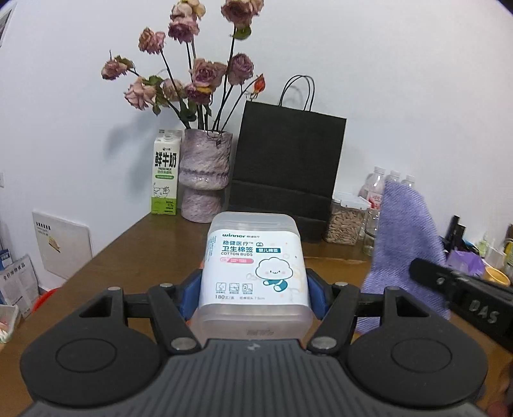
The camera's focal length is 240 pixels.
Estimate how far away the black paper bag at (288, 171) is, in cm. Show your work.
Physical span ≈ 25.2 cm
Opposite edges: (234, 162), (335, 180)
Apparent span = √((335 − 234)² + (180 − 162)²) = 103 px
Depth = focal length × physical span ÷ apparent span = 240 × 25.2 ÷ 103 = 58.7 cm
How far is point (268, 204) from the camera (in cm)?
59.8
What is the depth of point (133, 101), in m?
0.423
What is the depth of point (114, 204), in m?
0.752
